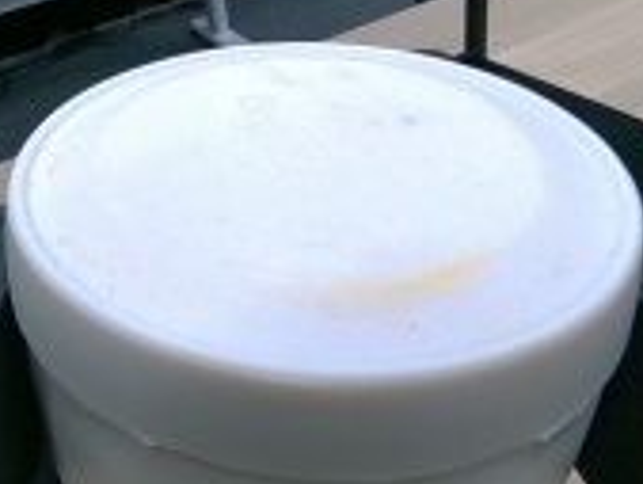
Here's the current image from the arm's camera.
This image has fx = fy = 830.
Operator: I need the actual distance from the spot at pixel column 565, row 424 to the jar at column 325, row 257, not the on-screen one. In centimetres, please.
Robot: approx. 2.4 centimeters
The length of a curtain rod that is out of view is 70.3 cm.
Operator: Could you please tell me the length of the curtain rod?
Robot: The curtain rod is 70.3 cm long.
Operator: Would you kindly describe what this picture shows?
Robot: The picture shows a close-up of a round white container with a white lid that has a yellowish mark on it, with dark and light wood-like surfaces in the background.
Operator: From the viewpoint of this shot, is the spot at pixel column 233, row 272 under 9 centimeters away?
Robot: yes
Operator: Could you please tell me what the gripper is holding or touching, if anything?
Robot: No gripper is visible
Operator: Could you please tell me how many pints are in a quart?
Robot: There are 2 pints in a quart.
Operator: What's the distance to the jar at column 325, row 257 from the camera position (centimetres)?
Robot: approx. 6.7 centimeters
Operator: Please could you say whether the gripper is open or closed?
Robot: I can't tell, because the gripper isn't visible in the photo.
